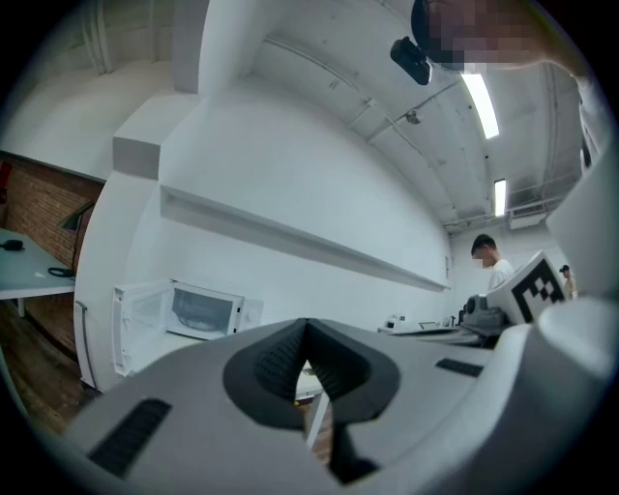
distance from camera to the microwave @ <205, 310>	0.6 m
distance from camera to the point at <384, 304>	1.6 m
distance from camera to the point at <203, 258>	0.8 m
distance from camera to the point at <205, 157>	0.7 m
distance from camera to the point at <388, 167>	1.9 m
